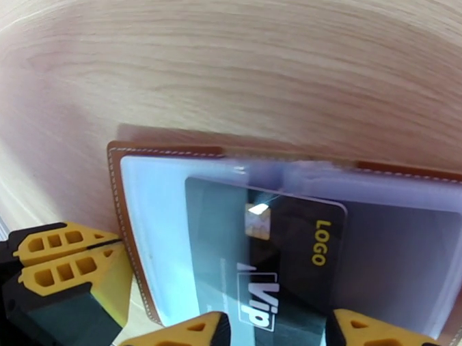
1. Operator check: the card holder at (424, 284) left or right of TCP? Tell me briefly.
The card holder at (424, 284) is positioned to the gripper's right.
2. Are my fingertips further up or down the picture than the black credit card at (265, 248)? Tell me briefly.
In the picture, the fingertips appear further down.
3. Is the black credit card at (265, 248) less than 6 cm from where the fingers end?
yes
